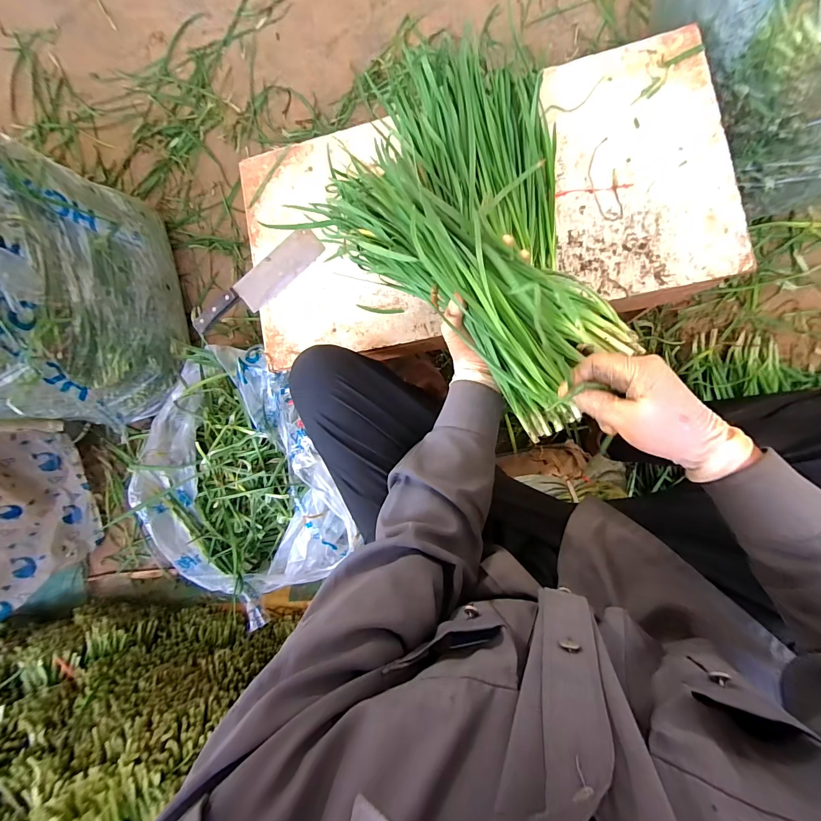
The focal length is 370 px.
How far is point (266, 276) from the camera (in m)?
0.64
